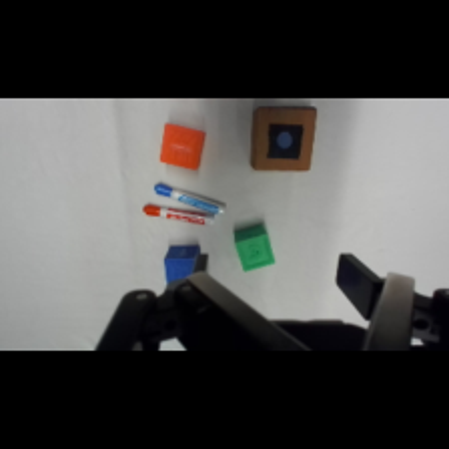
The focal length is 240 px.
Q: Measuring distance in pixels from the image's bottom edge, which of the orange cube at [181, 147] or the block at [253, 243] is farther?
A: the orange cube
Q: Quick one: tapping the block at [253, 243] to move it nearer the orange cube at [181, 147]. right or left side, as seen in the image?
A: right
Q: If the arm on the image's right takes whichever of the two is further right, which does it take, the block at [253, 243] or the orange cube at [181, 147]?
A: the block
